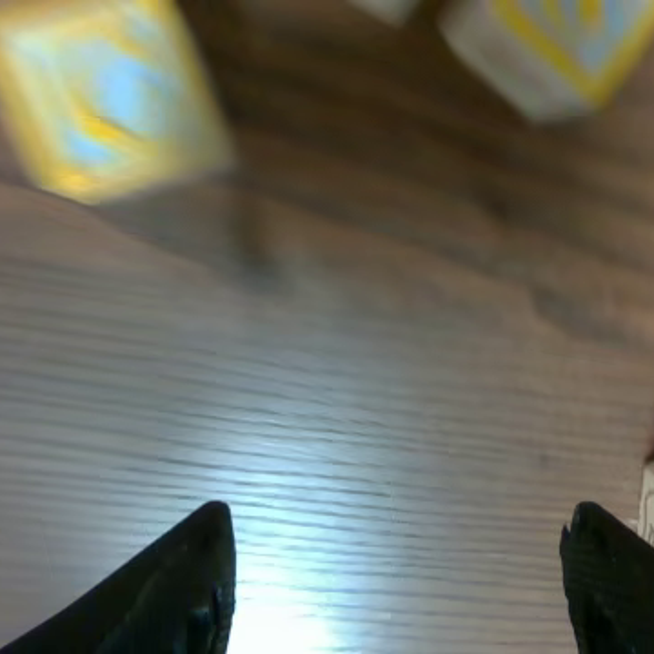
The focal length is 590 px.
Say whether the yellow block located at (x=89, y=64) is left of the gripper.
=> yes
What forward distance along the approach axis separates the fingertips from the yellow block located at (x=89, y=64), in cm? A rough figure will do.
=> around 4 cm
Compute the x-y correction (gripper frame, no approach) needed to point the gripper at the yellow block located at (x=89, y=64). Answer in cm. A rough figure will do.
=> 5 cm to the left; 7 cm up
